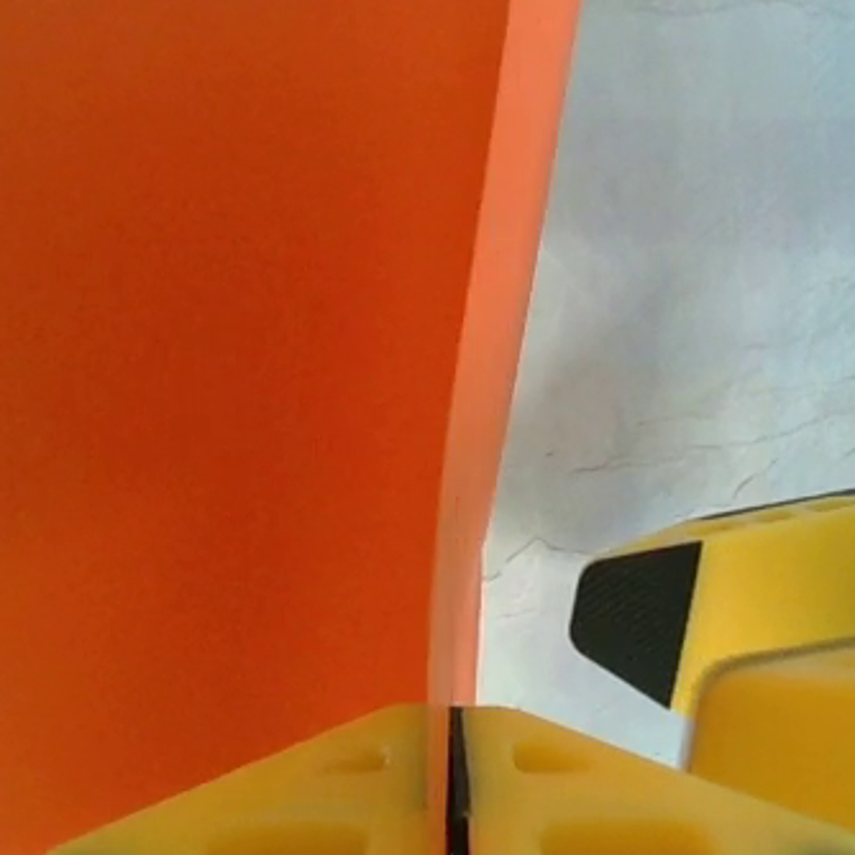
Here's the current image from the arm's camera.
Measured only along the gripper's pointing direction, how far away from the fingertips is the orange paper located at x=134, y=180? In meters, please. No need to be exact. Something like 0.06 meters.
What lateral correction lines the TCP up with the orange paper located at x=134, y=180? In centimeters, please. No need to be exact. I'd say 4 centimeters left.
